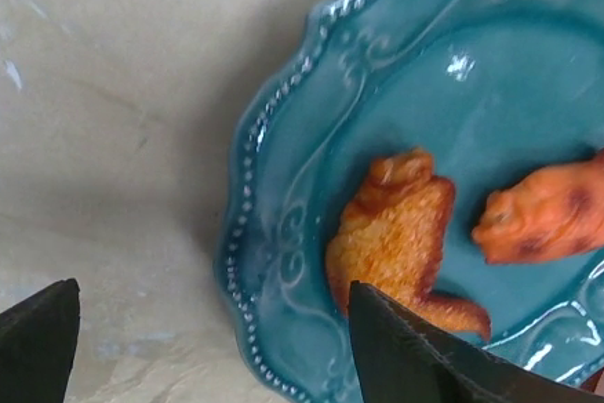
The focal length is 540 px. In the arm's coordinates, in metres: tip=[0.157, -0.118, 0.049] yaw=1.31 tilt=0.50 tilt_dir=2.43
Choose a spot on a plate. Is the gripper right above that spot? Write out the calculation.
Plate: at (504, 42)
Going straight down, the gripper lands at: (189, 228)
Error right in the picture ≈ 0.104 m
Error up in the picture ≈ 0.061 m
Picture right, in the arm's axes = (cos(yaw), sin(yaw)) = (cos(1.31), sin(1.31)) = (0.258, 0.966)
Picture up, in the arm's axes = (-sin(yaw), cos(yaw)) = (-0.966, 0.258)
Move = error right × picture right + error up × picture up = 0.104 × (0.258, 0.966) + 0.061 × (-0.966, 0.258) = (-0.032, 0.116) m
New position = tip + move = (0.157, -0.118) + (-0.032, 0.116) = (0.125, -0.002) m
Length of the move = √((-0.032)² + 0.116²) = 0.120 m
Lined up (within 0.02 m)? 0.120 ≥ 0.02, so no
